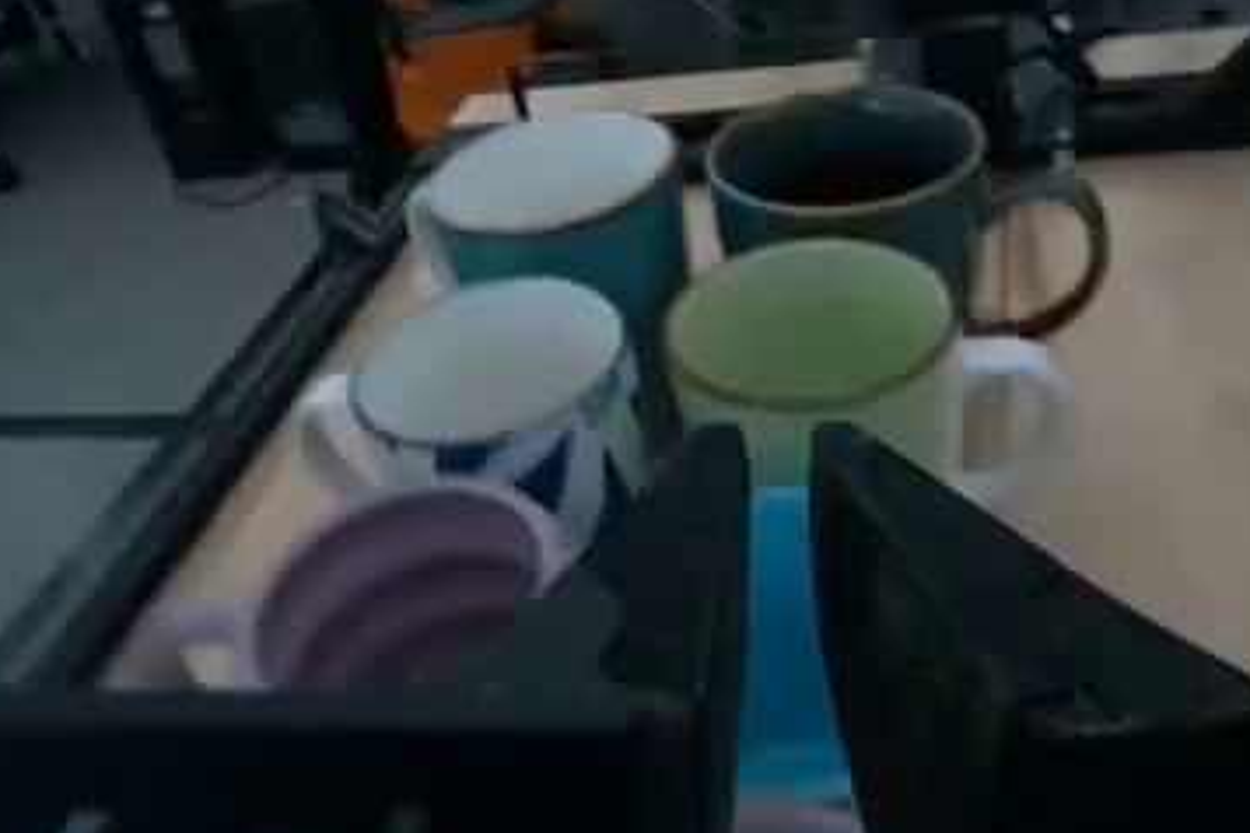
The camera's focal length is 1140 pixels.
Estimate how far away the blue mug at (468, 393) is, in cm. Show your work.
Real size ≈ 8.6 cm
Endpoints: (361, 367), (640, 435)
Size in pixels = √((640 - 361)² + (435 - 367)²) = 287 px
Distance from the camera = focal length · real size / size in pixels = 1140 · 8.6 / 287 = 34.2 cm
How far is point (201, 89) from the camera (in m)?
3.06
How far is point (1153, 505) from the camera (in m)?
0.45
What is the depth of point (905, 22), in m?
0.66
